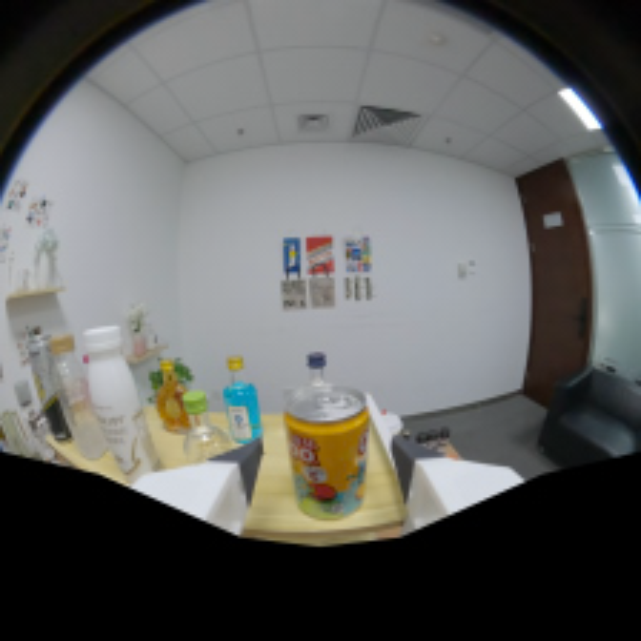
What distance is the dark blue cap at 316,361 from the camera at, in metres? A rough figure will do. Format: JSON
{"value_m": 0.25}
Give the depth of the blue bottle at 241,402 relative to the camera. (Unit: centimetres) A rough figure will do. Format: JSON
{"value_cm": 24}
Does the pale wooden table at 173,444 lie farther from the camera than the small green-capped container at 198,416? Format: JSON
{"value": true}
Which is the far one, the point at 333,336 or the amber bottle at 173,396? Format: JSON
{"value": "point at 333,336"}
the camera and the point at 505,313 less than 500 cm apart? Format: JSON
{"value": true}
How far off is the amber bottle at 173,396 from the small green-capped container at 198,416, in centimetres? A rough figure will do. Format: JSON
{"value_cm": 14}
